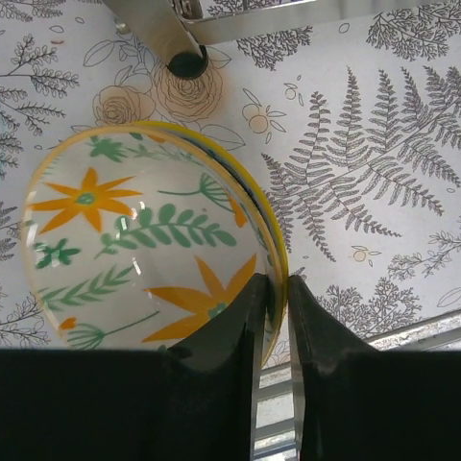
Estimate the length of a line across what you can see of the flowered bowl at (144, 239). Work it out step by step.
True size ≈ 11.7 cm
Opposite edges: (23, 231), (283, 248)
Size in pixels = √((283 − 23)² + (248 − 231)²) = 261 px
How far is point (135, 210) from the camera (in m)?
0.185
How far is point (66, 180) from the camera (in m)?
0.166
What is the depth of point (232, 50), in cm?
20.3
